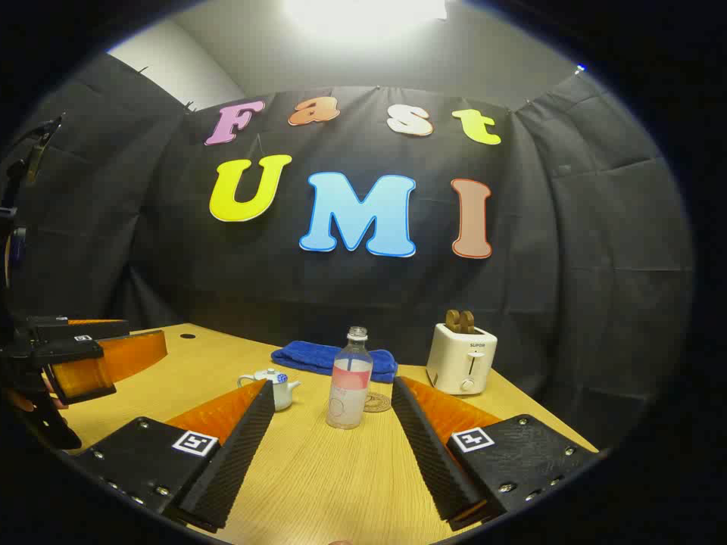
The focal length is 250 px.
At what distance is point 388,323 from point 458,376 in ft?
0.941

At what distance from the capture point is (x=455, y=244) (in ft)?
2.286

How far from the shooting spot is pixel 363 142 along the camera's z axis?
76.2cm

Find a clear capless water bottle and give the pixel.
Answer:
[350,380]

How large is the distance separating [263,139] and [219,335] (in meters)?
0.882

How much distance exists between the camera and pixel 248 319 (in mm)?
699

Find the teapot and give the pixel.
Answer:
(277, 387)

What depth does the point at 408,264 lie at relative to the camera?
27.08 inches

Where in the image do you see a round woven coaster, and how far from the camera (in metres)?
[378, 402], 0.396 metres

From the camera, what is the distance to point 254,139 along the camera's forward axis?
787 mm

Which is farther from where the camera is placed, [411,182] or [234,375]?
[411,182]

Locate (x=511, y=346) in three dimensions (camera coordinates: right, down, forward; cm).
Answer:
(50.0, 26.5, 65.0)

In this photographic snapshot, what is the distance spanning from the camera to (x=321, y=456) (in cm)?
21.8

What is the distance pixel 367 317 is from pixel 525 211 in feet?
2.329

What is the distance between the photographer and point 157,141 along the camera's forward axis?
62.8cm

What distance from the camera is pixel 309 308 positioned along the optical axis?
685 millimetres

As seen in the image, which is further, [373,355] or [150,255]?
[150,255]

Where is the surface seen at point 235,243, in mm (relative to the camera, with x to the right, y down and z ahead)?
(-425, -114, 715)

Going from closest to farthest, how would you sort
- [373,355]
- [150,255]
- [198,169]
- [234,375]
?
[234,375]
[373,355]
[150,255]
[198,169]

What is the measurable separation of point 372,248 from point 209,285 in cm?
57.2
